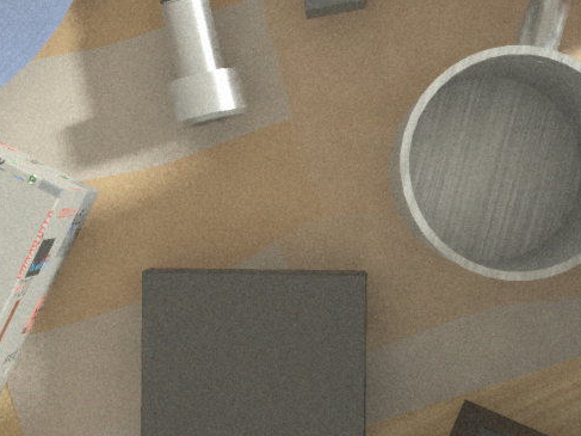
Input: What's the distance to the mug at [517, 153] from the camera position? Write numbers in words.
Output: fifty-one centimetres
Input: camera to the spot at pixel [212, 54] distance pls
Write numbers in words.
Output: fifty centimetres
Input: Next, the distance between the spot at pixel [280, 386] and the mug at [517, 153]. Write numbers in words.
Output: thirteen centimetres
Input: Based on this photo, what's the distance between the spot at pixel [212, 179] and the spot at pixel [28, 336]? Write numbers in words.
Output: ten centimetres
Input: Need depth of the spot at pixel [280, 386] from the camera. Write numbers in words.
Output: fifty centimetres
Input: Tell me the distance from the viewpoint to the spot at pixel [28, 336]. Write numbers in words.
Output: fifty-two centimetres
Input: Give me the depth of the spot at pixel [212, 179]. Write numbers in words.
Output: fifty-two centimetres
